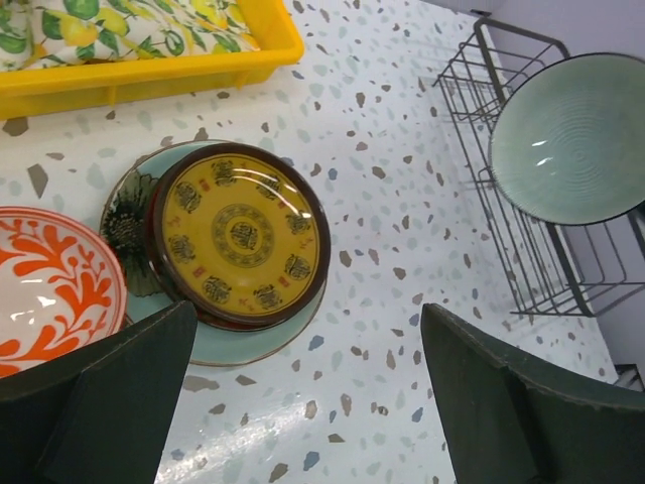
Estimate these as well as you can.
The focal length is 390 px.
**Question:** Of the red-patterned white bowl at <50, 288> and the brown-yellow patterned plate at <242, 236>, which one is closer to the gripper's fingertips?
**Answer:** The brown-yellow patterned plate.

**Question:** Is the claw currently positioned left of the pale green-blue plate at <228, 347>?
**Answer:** No.

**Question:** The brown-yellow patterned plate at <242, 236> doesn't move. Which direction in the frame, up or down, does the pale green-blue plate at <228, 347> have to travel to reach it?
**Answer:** Up.

